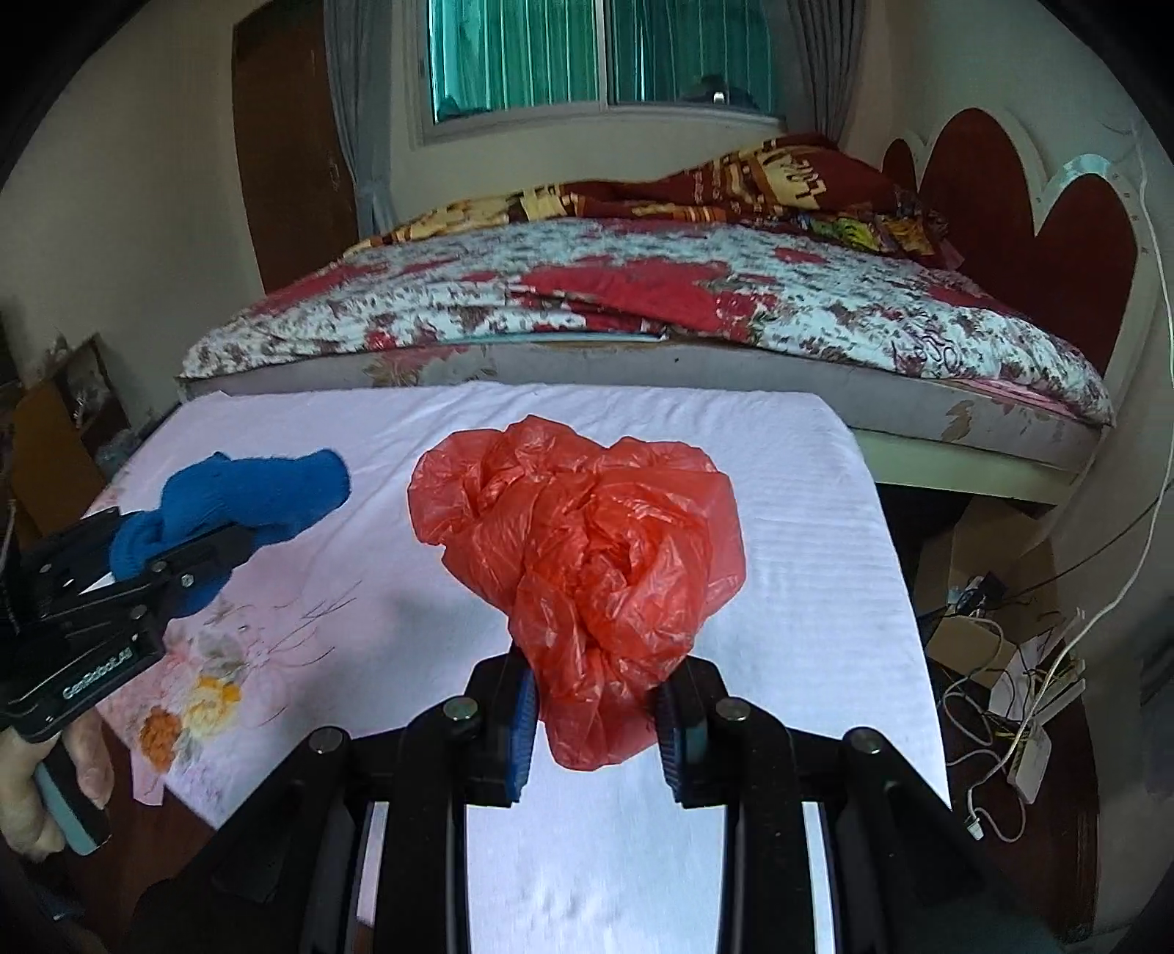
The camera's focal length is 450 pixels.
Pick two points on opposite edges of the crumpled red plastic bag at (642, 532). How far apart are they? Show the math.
True size ~ 6.2 cm
Endpoints: (506, 617), (729, 479)
Apparent size = sqrt((729 - 506)**2 + (617 - 479)**2) = 262 px
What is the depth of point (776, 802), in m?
0.052
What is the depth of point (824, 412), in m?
0.455
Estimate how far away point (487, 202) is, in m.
1.390
